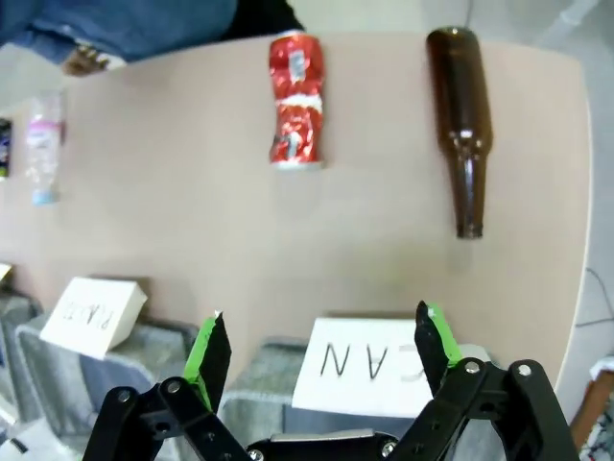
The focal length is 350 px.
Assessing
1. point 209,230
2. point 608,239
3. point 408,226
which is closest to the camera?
point 408,226

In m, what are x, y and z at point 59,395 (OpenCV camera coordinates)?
(-0.407, 0.259, 0.429)

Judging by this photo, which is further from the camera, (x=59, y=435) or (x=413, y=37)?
(x=59, y=435)

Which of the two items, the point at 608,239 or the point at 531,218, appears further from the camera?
the point at 608,239

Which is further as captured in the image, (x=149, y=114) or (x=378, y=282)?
(x=149, y=114)

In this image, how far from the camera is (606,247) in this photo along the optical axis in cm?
100.4

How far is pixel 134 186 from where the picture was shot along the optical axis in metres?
0.398

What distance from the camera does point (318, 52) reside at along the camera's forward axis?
30.2 centimetres

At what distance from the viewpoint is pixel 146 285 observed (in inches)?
16.12

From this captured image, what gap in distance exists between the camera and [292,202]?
14.07 inches

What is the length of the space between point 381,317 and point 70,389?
50.6cm

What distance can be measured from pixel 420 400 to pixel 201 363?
208 millimetres

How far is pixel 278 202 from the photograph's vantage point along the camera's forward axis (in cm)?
36.1

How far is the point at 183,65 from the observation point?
369mm

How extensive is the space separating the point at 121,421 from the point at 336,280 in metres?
0.287

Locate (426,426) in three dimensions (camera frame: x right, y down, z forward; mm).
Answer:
(29, 47, 75)

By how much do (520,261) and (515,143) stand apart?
12.0 centimetres

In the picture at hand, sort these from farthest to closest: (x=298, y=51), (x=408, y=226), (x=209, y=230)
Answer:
(x=209, y=230)
(x=408, y=226)
(x=298, y=51)

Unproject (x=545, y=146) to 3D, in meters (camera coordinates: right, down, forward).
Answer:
(0.245, -0.093, 0.294)

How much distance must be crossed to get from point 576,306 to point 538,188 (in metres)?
0.140

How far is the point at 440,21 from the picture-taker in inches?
40.25

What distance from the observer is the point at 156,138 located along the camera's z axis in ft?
1.264

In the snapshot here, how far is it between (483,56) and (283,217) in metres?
0.274
